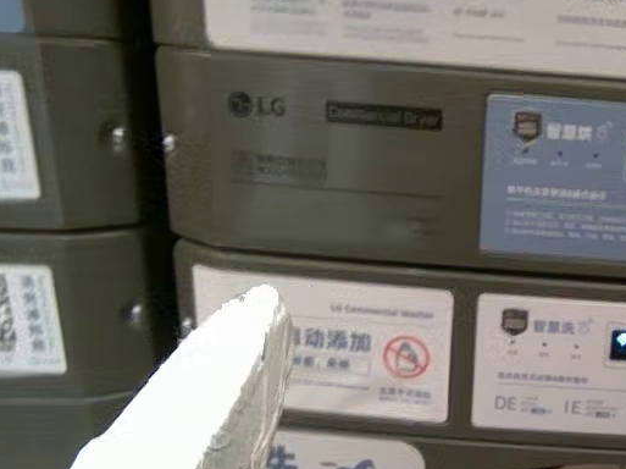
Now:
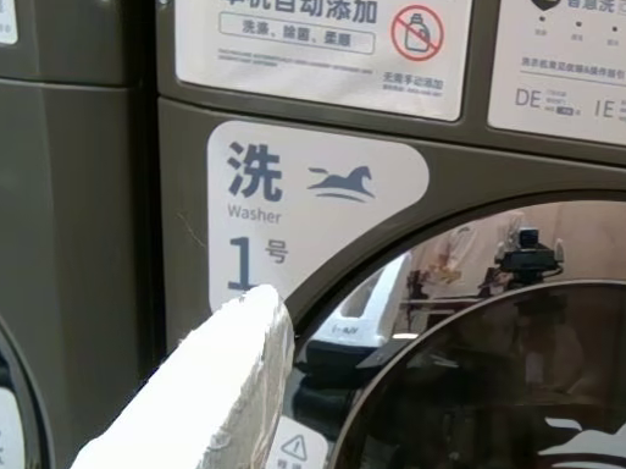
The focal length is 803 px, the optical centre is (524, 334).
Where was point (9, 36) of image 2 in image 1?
[59, 366]
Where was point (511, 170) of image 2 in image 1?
[495, 456]
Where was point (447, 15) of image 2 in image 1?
[430, 342]
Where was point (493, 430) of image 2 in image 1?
out of view
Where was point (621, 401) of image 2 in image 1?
out of view
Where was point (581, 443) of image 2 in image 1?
out of view
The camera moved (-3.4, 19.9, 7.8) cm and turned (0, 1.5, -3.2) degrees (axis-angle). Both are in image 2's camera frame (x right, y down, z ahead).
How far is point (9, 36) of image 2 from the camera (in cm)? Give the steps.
Match in image 1: (59, 366)
Lens distortion: small
Corrected for the turn = (59, 366) rotated by (0, -1.5, 3.2) degrees = (29, 339)
Disparity in y = 339 - 36 = 303 px
Pixels from centre = 339 - 334 = 5 px
Depth = (focal length * move down - pixels from centre * move ahead) / disparity = (803 * 19.9 - 5 * 7.8) / 303 = (15979.7 - 39) / 303 = 15940.7 / 303 = 52.6 cm
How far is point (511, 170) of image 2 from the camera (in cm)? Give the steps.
Match in image 1: (495, 456)
Lens distortion: small
Corrected for the turn = (495, 456) rotated by (0, -1.5, 3.2) degrees = (467, 454)
Disparity in y = 454 - 170 = 284 px
Pixels from centre = 454 - 334 = 120 px
Depth = (focal length * move down - pixels from centre * move ahead) / disparity = (803 * 19.9 - 120 * 7.8) / 284 = (15979.7 - 936) / 284 = 15043.7 / 284 = 53.0 cm
